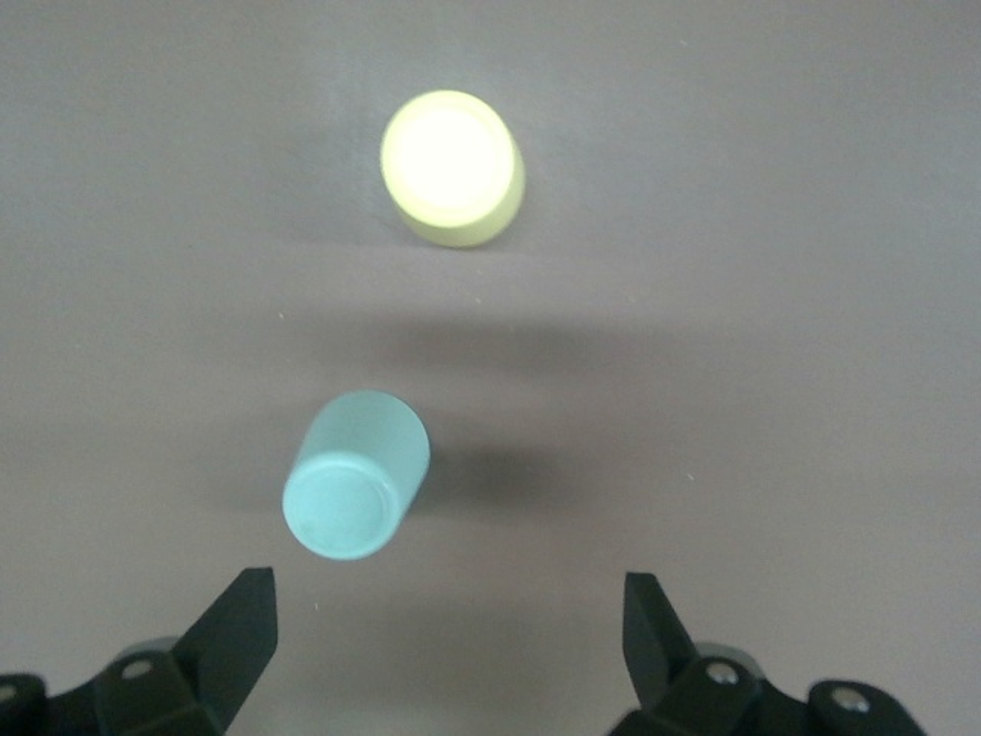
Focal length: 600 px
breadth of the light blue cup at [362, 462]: 6.0 centimetres.
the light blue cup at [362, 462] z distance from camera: 27.8 centimetres.
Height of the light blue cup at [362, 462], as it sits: 8.4 centimetres.
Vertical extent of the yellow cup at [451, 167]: 8.2 centimetres.
